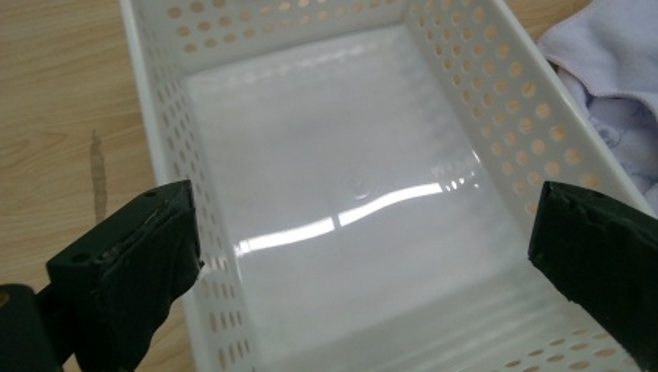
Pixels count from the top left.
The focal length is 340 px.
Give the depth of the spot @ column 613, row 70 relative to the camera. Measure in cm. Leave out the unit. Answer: 25.5
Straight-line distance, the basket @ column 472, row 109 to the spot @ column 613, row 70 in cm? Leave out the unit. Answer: 11.8
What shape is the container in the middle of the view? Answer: Rectangular
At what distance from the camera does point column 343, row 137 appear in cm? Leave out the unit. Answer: 25.2
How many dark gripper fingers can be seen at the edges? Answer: Two
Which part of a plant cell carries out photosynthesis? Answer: The chloroplast
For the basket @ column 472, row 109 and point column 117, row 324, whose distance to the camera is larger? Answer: basket @ column 472, row 109
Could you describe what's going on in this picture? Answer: An empty white plastic basket with perforated sides sits on a light wood-grain surface, with light reflecting off its smooth bottom. Two dark gripper fingers reach in from the left and right edges. Some pale lilac fabric lies at the upper right.
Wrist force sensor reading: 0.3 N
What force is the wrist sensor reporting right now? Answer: 0.3 N
